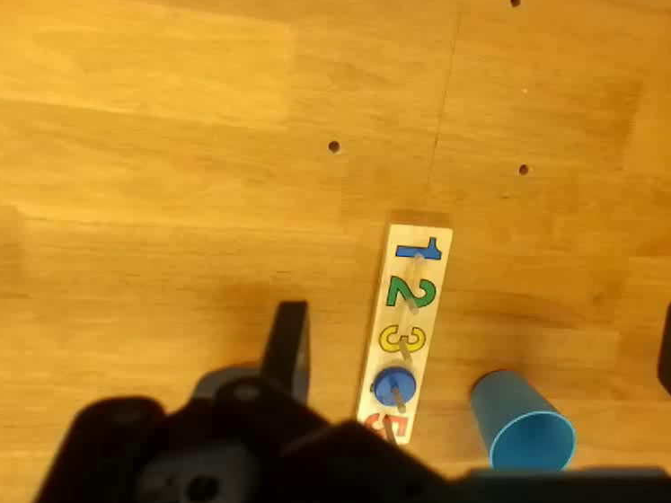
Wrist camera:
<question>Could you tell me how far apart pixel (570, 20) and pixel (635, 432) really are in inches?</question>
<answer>About 16 in, straight-line.</answer>
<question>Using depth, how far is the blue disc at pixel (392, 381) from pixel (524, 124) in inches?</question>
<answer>I'd say 10 in.</answer>
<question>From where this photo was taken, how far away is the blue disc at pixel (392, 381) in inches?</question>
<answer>23 in from the camera.</answer>
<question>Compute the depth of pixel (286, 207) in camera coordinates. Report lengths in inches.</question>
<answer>21 in from the camera.</answer>
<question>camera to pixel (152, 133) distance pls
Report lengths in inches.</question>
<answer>Somewhere near 20 in.</answer>
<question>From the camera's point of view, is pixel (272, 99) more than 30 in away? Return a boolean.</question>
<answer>false</answer>
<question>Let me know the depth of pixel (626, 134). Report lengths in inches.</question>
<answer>21 in or so.</answer>
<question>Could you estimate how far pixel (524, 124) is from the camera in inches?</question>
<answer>Roughly 21 in.</answer>
